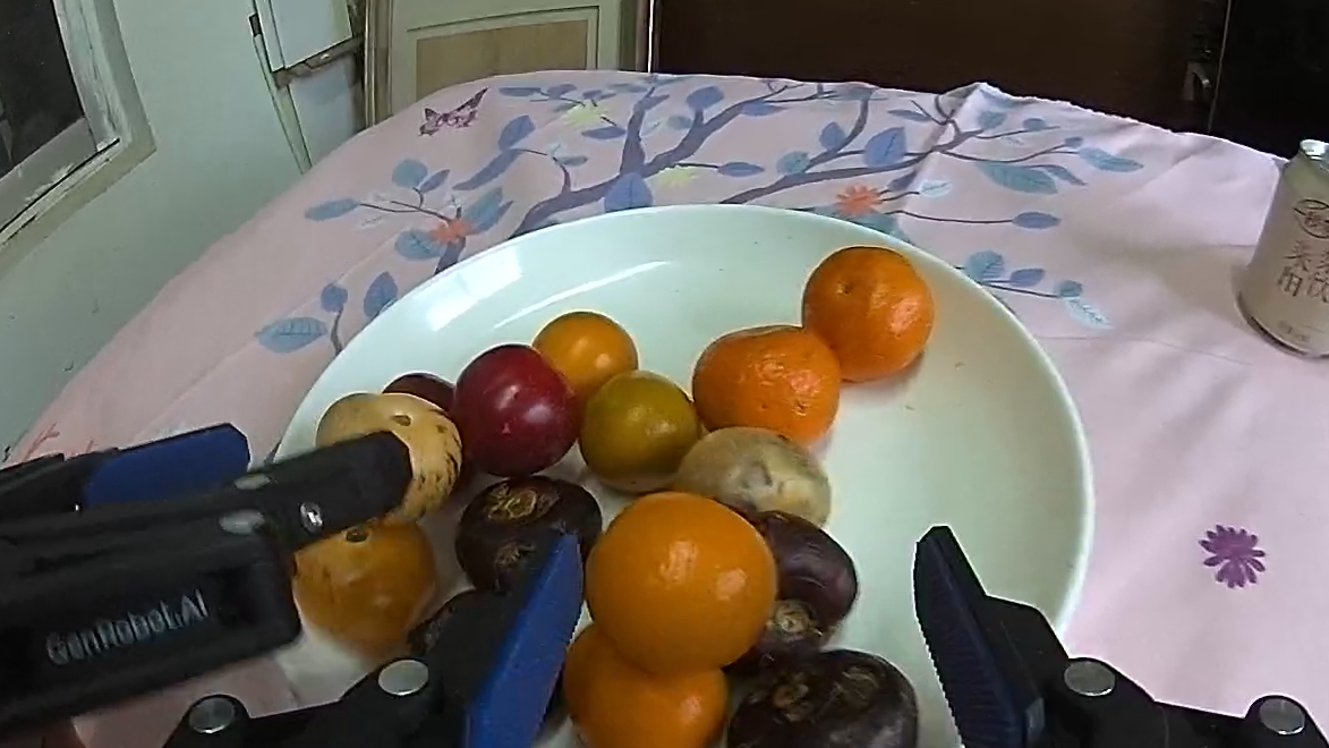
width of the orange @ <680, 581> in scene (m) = 0.036
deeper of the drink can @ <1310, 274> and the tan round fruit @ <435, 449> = drink can
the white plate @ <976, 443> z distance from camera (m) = 0.218
